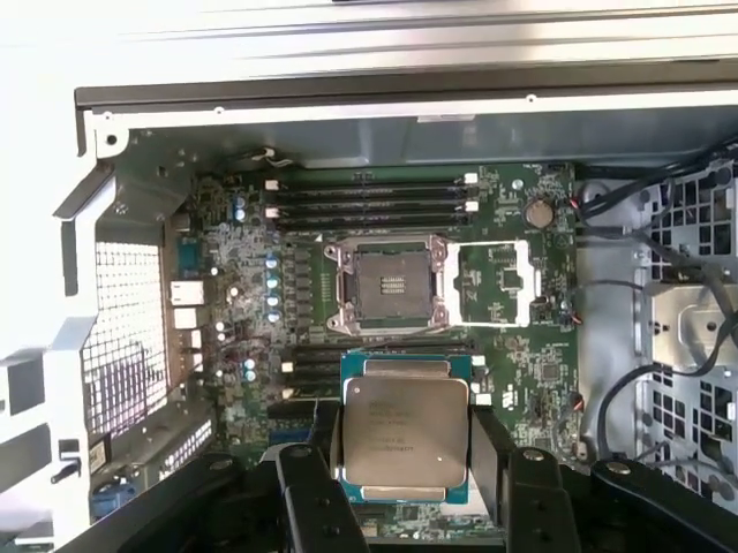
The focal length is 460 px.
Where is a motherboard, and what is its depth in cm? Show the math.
Pixel: (446, 259)
Endpoints: (211, 317), (573, 311)
Apparent size = sqrt((573 - 211)**2 + (317 - 311)**2) = 362 px
Real size ~ 28.0 cm
Depth = focal length * real size / apparent size = 460 * 28.0 / 362 = 35.6 cm
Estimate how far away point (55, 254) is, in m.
0.22
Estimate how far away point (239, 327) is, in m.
0.35
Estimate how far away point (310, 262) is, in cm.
35.3
